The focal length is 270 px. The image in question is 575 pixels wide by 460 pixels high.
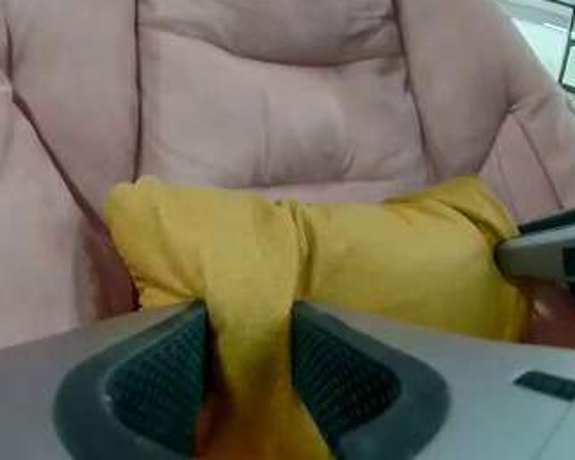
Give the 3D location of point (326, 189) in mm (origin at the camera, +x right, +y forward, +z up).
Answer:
(45, 304, 44)

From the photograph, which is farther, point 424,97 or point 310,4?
point 424,97

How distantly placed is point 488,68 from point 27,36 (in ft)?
1.483

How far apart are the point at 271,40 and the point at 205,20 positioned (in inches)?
2.93

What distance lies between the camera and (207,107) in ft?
0.729

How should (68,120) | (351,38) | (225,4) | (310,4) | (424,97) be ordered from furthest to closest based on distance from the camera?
1. (424,97)
2. (351,38)
3. (310,4)
4. (225,4)
5. (68,120)

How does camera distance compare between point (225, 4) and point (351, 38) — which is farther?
point (351, 38)

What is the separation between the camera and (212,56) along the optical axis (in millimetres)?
221

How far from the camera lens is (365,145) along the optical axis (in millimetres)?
298

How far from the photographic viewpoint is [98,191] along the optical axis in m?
0.165

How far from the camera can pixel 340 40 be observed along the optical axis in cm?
27.0

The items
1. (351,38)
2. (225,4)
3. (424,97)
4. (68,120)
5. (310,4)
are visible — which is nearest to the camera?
(68,120)

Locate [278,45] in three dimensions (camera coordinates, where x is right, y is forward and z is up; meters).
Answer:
(-0.005, 0.248, 0.198)

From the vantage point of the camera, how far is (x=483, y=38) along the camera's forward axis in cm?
25.6

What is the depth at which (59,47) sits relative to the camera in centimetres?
10.9

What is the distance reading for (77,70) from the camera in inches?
4.95

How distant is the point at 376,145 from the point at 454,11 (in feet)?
0.759

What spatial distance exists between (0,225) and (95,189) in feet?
0.289

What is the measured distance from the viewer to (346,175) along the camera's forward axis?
311 mm

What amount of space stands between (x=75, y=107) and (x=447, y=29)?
43.1cm

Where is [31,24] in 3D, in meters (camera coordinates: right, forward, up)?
(-0.155, 0.087, 0.118)

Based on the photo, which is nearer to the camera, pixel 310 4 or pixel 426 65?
pixel 310 4

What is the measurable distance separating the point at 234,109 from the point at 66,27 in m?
0.160
